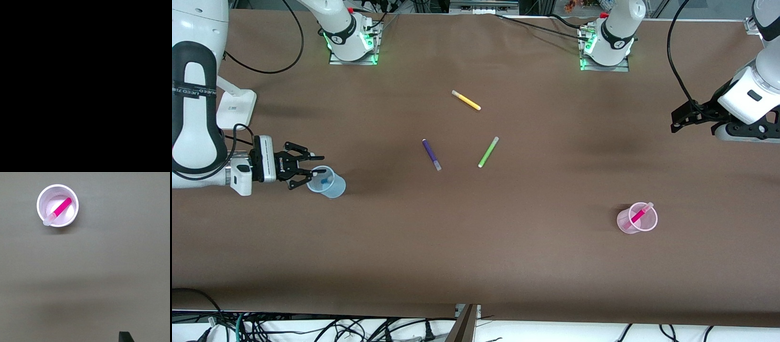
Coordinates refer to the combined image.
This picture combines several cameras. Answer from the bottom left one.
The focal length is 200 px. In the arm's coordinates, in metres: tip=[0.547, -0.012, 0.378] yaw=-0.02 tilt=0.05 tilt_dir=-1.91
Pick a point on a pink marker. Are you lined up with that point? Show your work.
Pink marker: at (62, 210)
Spot straight below the gripper: (71, 262)
Offset right in the image ≈ -0.017 m
Offset up in the image ≈ 0.131 m
Image right, in the arm's axes = (cos(yaw), sin(yaw)) = (cos(-0.02), sin(-0.02)) = (1.000, -0.020)
Image up, in the arm's axes = (-sin(yaw), cos(yaw)) = (0.020, 1.000)
Move = offset right × image right + offset up × image up = -0.017 × (1.000, -0.020) + 0.131 × (0.020, 1.000) = (-0.014, 0.131) m
Goal = tip + move = (0.547, -0.012) + (-0.014, 0.131) = (0.533, 0.119) m
Length of the move = √((-0.014)² + 0.131²) = 0.132 m
Lined up (within 0.02 m)? 0.132 ≥ 0.02, so no
